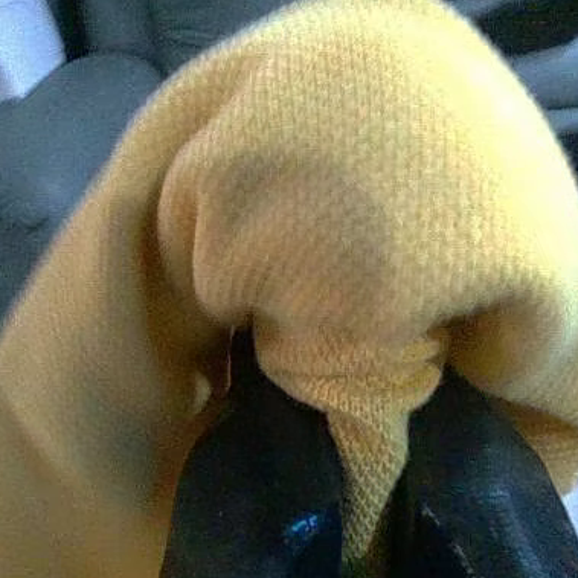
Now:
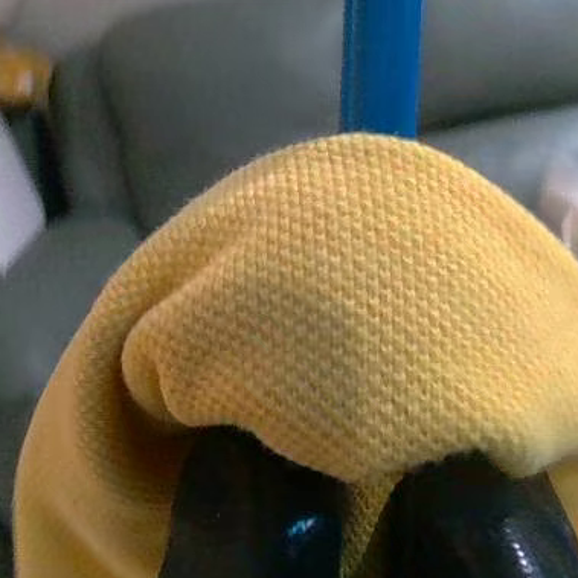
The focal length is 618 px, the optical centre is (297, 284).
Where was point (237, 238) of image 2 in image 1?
moved
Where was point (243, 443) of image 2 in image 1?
on the gripper
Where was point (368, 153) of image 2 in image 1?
moved
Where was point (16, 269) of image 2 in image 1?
[32, 97]
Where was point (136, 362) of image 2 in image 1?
on the gripper
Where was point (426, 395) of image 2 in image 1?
moved
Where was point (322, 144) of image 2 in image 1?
moved
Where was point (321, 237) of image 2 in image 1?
moved
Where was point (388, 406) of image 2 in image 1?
moved
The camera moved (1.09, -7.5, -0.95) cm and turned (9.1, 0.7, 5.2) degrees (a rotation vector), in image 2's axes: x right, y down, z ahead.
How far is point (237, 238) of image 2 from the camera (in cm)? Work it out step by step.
Same point in image 1: it moved, so can't triangulate
Depth ≈ 6.2 cm
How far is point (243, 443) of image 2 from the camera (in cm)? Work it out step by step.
Same point in image 1: it moves with the camera, so can't triangulate
Depth ≈ 6.5 cm
